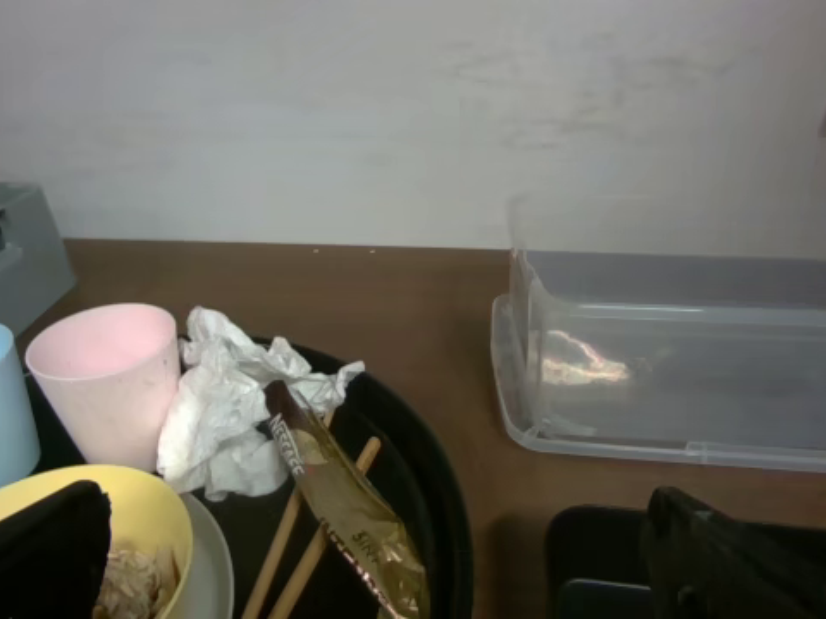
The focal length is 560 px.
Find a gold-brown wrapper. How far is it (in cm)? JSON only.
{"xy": [367, 532], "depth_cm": 26.2}
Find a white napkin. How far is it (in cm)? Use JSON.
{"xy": [217, 454], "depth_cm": 31.3}
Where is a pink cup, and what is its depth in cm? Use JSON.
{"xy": [104, 355], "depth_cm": 33.5}
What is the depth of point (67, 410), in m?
0.287
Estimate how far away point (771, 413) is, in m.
0.333
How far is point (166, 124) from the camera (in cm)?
59.8
